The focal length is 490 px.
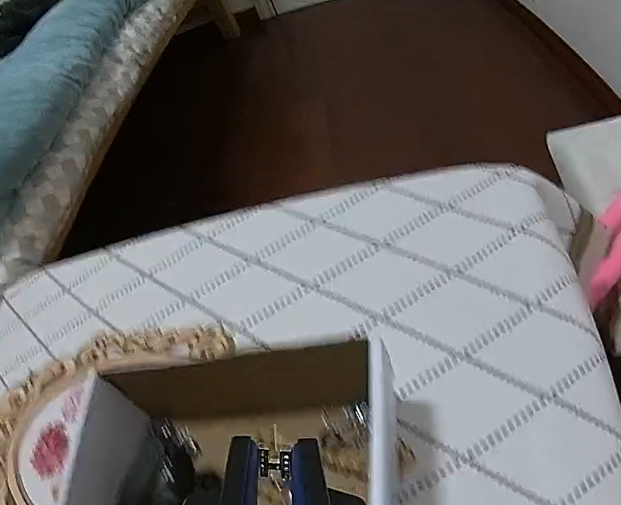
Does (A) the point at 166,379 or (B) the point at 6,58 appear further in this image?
(B) the point at 6,58

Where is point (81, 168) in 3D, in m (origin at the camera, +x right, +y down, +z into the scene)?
(-0.371, -0.149, 0.746)

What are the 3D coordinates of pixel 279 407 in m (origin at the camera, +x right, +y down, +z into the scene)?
(-0.019, 0.097, 0.300)

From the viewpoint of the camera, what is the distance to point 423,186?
0.409 metres

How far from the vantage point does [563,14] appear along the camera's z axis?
3.747 ft

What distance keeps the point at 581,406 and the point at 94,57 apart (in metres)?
0.999

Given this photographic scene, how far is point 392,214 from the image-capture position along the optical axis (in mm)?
398

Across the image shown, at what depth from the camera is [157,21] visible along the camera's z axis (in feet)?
3.862

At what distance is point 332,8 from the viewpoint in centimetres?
197.8

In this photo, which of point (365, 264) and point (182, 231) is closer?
point (365, 264)

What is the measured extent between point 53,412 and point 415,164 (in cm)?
96.2

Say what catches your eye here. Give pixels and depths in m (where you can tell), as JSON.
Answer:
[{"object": "table", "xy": [435, 279], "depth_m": 0.343}, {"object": "open white cardboard box", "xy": [384, 423], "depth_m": 0.211}, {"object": "small metal earring", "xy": [273, 463]}]

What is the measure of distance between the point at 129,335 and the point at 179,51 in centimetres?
208.8

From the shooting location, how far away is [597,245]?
43.3cm

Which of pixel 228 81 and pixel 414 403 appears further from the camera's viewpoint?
pixel 228 81

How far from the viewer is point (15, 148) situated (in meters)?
0.600

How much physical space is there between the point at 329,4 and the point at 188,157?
1.124 meters

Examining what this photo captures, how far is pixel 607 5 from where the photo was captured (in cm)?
86.9
